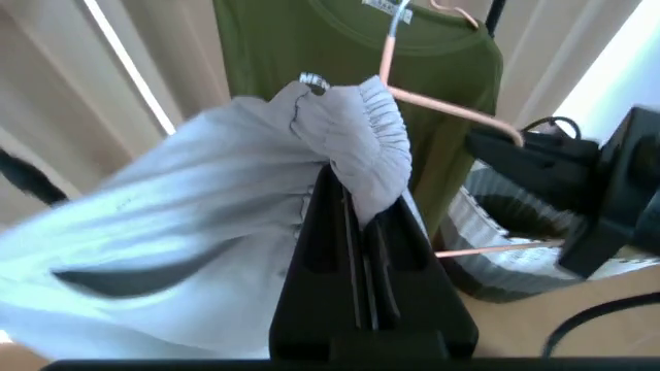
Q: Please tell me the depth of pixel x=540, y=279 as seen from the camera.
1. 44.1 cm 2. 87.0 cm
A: 2
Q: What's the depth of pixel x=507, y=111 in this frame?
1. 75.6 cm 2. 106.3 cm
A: 2
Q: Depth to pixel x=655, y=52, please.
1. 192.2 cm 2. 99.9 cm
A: 2
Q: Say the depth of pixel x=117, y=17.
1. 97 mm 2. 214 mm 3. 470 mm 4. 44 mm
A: 3
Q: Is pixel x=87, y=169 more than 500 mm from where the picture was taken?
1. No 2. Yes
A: 2
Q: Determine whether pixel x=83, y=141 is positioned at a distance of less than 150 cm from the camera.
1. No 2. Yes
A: 2
